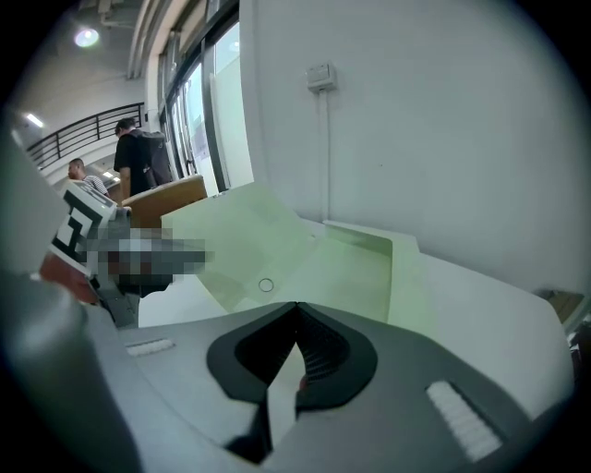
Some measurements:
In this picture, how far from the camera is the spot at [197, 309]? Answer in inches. The camera is 9.1in from the spot at [197, 309].
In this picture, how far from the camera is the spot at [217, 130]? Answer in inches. The camera is 42.7in from the spot at [217, 130].
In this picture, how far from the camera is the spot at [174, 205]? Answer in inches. The camera is 23.7in from the spot at [174, 205].
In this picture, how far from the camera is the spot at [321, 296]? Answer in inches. The camera is 9.8in from the spot at [321, 296].
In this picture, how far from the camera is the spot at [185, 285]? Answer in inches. The camera is 11.4in from the spot at [185, 285].
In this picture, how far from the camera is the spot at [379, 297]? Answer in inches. The camera is 8.9in from the spot at [379, 297].
